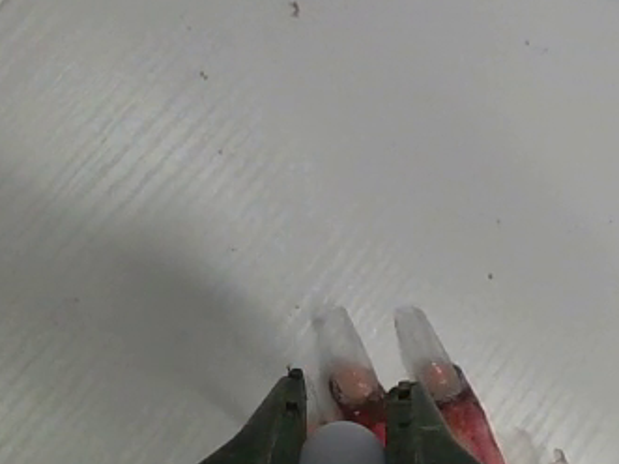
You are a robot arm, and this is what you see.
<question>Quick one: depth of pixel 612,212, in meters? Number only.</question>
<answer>0.208</answer>
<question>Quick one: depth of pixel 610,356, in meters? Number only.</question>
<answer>0.207</answer>
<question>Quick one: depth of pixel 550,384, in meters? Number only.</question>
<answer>0.203</answer>
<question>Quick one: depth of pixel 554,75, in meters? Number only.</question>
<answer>0.205</answer>
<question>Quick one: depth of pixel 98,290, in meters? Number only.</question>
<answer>0.179</answer>
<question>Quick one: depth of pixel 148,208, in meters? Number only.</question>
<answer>0.182</answer>
